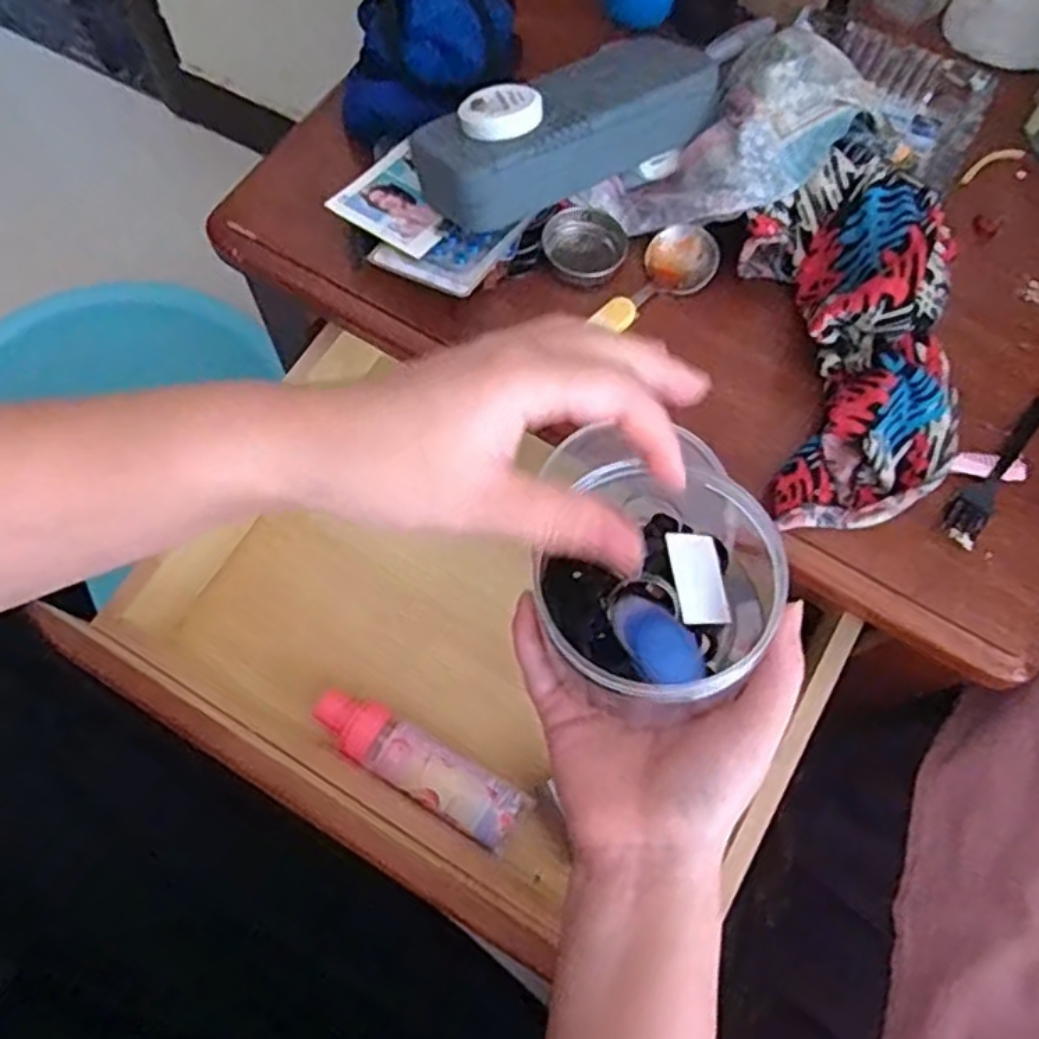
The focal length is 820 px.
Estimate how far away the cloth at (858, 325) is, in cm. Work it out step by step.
Edge pixels: (853, 130), (865, 528)
Actual size: about 20.1 cm
Apparent size = sqrt((865 - 853)^2 + (528 - 130)^2) = 398 px
Depth = focal length * actual size / apparent size = 820 * 20.1 / 398 = 41.4 cm
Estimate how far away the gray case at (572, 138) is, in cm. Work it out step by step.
Edge pixels: (422, 196), (719, 69)
Actual size: about 16.2 cm
Apparent size = sqrt((719 - 422)^2 + (196 - 69)^2) = 323 px
Depth = focal length * actual size / apparent size = 820 * 16.2 / 323 = 41.1 cm
